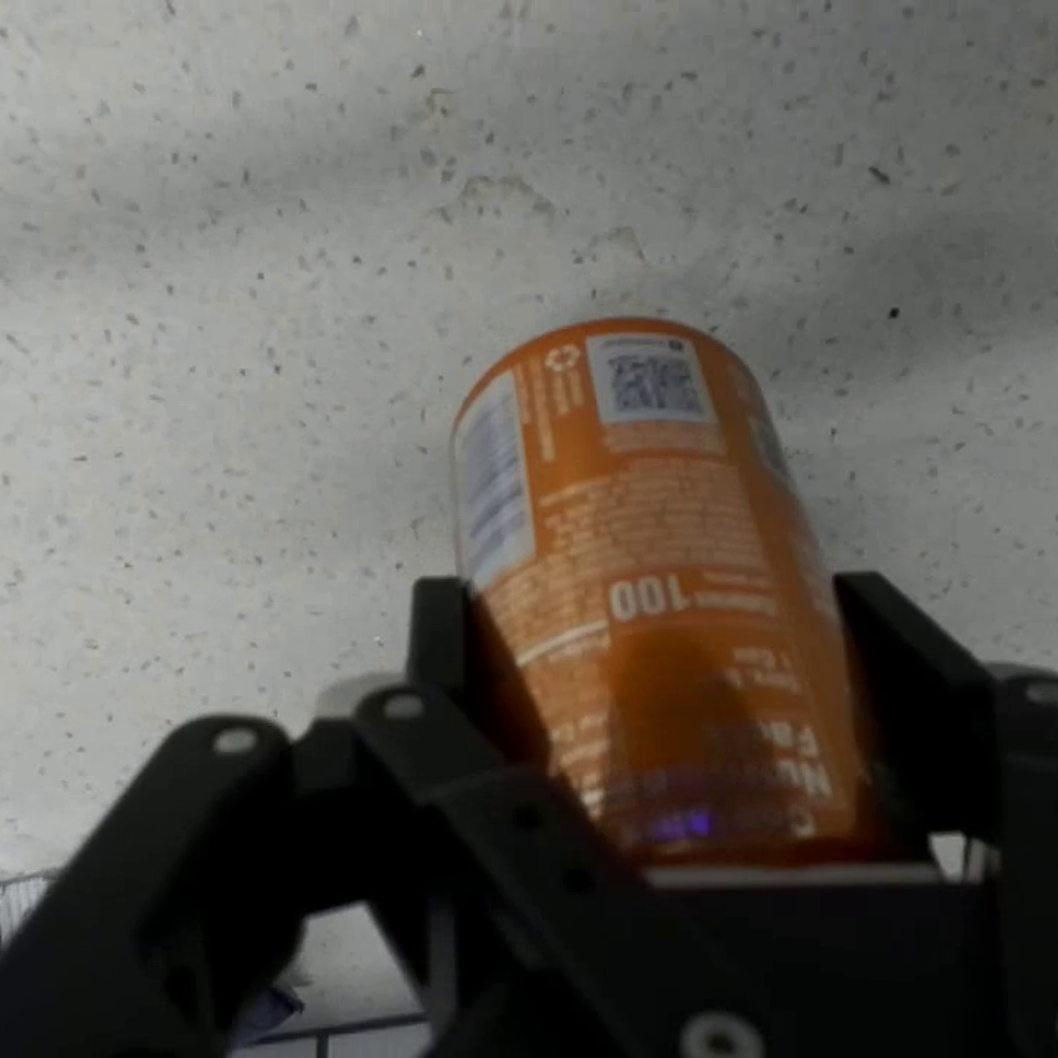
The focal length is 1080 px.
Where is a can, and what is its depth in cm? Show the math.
Location: (642, 492)
Endpoints: (487, 651), (820, 566)
Span in pixels = sqrt((820 - 487)^2 + (651 - 566)^2) = 344 px
Physical span: about 4.6 cm
Distance = focal length * physical span / span in pixels = 1080 * 4.6 / 344 = 14.4 cm
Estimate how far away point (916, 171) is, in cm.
24.1
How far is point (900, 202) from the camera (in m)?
0.245
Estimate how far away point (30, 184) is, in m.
0.231
